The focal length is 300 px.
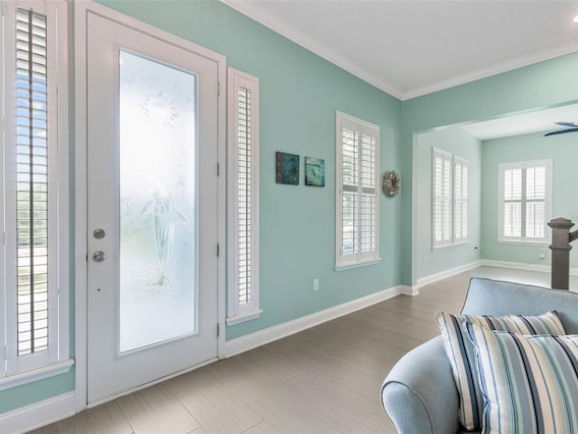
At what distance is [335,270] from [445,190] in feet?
11.3

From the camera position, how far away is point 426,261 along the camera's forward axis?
5.06 metres

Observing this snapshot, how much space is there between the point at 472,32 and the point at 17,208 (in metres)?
3.88

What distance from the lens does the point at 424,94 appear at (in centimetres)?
420

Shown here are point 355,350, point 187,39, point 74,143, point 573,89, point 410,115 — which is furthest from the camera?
point 410,115

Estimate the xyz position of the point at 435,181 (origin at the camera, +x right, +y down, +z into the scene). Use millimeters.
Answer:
(2574, -618, 5289)

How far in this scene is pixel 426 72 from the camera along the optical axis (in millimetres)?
3722

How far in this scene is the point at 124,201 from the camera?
6.18 ft

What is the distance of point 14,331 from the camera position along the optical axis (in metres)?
1.51

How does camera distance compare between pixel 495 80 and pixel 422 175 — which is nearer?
pixel 495 80

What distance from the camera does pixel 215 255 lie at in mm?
2303

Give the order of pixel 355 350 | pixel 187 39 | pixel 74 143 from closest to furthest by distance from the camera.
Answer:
1. pixel 74 143
2. pixel 187 39
3. pixel 355 350

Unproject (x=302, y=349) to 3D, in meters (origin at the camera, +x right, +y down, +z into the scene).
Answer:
(0.12, 1.15, 2.56)

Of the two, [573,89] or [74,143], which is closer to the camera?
[74,143]

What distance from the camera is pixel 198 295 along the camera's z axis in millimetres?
2206

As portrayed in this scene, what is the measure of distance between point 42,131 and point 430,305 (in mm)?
4256

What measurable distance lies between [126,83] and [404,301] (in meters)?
3.97

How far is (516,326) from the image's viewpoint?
1.15 metres

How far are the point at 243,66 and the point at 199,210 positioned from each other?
1.29 m

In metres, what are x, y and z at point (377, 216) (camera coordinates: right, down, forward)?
(1.17, -0.01, 3.98)

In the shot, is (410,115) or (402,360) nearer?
(402,360)

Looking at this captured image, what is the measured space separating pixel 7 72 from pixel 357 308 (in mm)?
3696

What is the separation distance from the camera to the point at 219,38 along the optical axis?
2.33 metres
